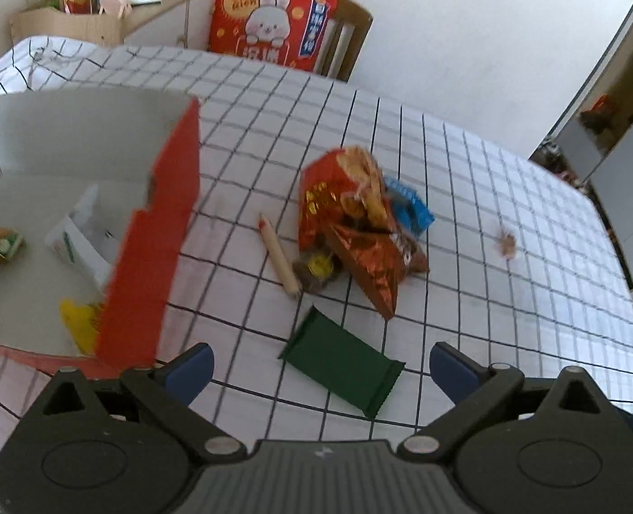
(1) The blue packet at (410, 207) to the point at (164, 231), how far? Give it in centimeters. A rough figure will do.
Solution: 22 centimeters
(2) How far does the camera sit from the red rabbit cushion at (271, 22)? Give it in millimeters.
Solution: 786 millimeters
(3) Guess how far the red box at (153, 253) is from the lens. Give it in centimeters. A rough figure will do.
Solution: 20 centimeters
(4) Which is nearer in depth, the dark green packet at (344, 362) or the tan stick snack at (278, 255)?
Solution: the dark green packet
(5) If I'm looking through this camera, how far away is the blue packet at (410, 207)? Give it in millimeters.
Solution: 317 millimeters
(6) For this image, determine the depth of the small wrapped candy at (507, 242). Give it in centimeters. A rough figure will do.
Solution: 37 centimeters
